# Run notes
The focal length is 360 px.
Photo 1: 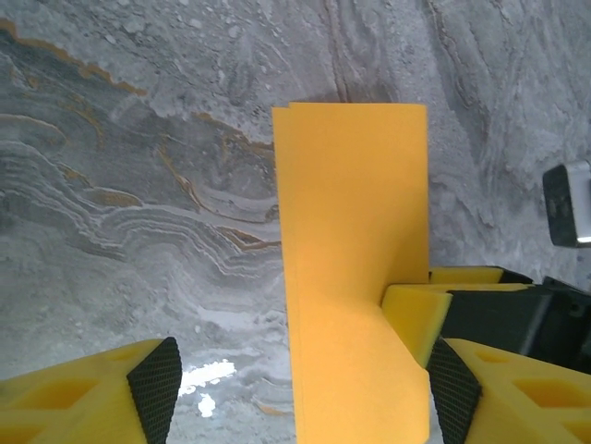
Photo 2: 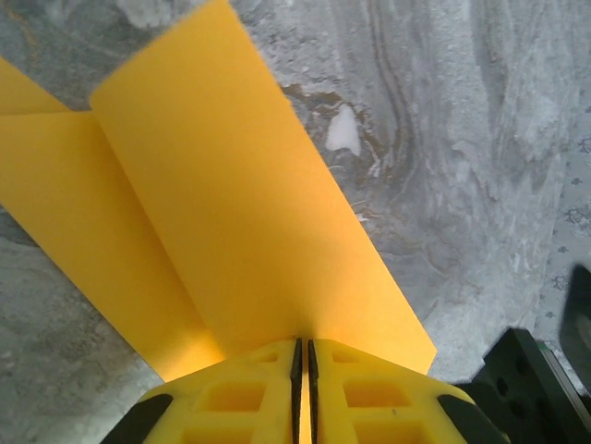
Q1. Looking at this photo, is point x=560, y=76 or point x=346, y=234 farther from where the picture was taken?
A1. Point x=560, y=76.

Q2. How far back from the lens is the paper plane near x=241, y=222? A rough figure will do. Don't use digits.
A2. Eighty-two millimetres.

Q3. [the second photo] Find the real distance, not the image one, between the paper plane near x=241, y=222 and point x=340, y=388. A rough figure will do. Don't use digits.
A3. Forty millimetres.

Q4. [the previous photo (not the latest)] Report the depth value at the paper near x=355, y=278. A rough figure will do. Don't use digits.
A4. One hundred eighty-five millimetres.

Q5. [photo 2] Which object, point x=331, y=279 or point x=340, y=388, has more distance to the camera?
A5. Point x=331, y=279.

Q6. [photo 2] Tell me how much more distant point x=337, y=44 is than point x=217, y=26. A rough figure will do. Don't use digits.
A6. Forty-five millimetres.

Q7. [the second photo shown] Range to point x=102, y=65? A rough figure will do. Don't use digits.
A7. Seventy-four millimetres.

